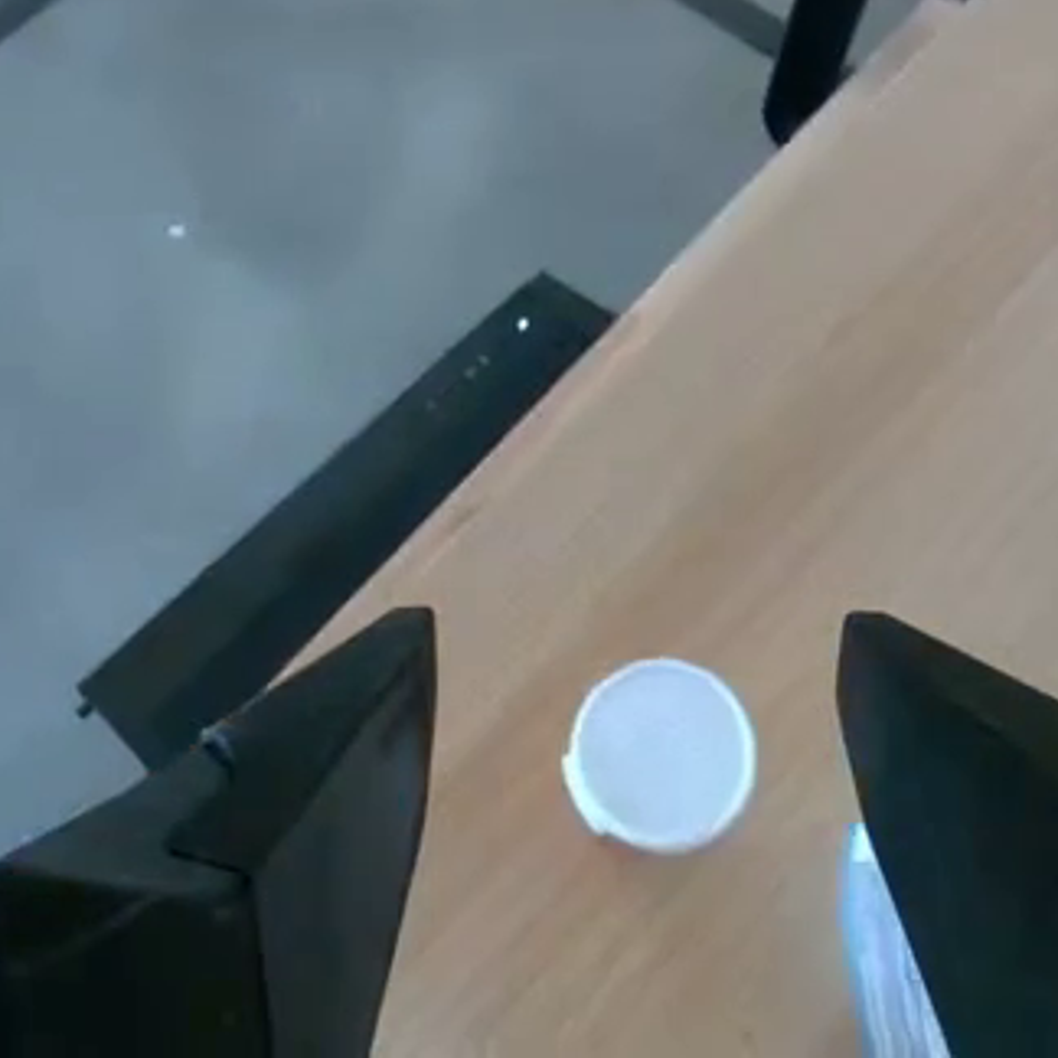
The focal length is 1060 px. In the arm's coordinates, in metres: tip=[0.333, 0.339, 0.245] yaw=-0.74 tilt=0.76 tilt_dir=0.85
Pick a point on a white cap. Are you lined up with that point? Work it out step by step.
White cap: at (661, 765)
Spot straight below the gripper: (640, 733)
Gap right in the image ≈ 0.003 m
Gap up in the image ≈ -0.004 m
Image right, in the arm's axes = (cos(yaw), sin(yaw)) = (cos(-0.74), sin(-0.74)) = (0.738, -0.674)
Image up, in the arm's axes = (-sin(yaw), cos(yaw)) = (0.674, 0.738)
Move = gap right × image right + gap up × image up = 0.003 × (0.738, -0.674) + (-0.004) × (0.674, 0.738) = (0.000, -0.005) m
Target = tip + move = (0.333, 0.339) + (0.000, -0.005) = (0.333, 0.334) m
Distance to move = √(0.000² + (-0.005)²) = 0.005 m
Lined up (within 0.02 m)? 0.005 < 0.02, so yes
